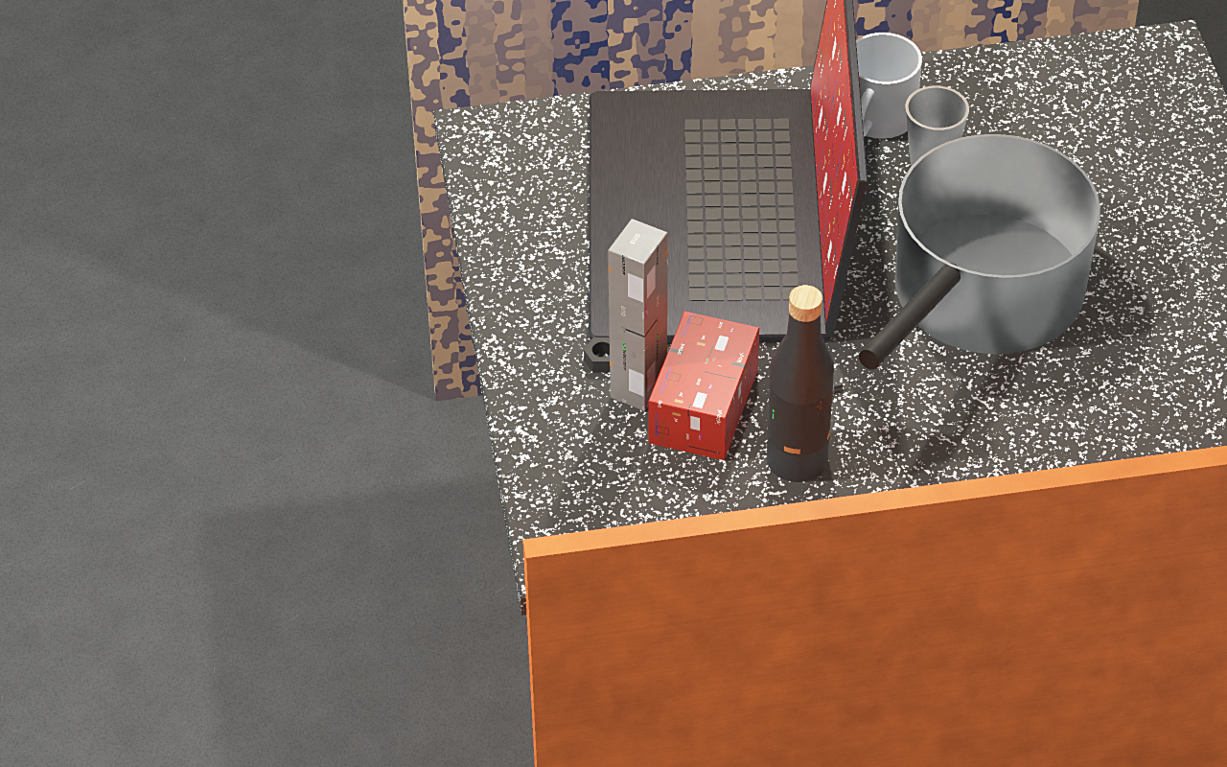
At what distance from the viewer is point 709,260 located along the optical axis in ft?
10.448

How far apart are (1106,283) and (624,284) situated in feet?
1.788

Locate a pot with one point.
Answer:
(995,233)

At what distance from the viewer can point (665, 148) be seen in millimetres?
3293

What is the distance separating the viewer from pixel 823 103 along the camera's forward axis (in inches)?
127.06

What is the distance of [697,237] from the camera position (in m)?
3.205

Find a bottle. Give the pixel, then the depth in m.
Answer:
(800, 393), 2.907 m

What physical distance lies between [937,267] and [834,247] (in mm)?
108

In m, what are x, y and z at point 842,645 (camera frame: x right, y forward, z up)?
(0.204, 2.765, -0.233)

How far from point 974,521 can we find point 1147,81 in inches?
34.74

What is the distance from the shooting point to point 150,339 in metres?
4.091

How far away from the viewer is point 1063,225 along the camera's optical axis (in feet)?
10.463

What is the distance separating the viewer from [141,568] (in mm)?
3840

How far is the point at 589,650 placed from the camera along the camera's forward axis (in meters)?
2.709

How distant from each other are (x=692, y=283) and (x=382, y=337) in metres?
1.005

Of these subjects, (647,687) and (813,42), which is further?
(813,42)

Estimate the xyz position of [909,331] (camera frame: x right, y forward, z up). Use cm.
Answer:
(28.2, 296.5, 5.0)

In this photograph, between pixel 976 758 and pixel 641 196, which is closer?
pixel 976 758

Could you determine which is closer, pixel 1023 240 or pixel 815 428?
pixel 815 428
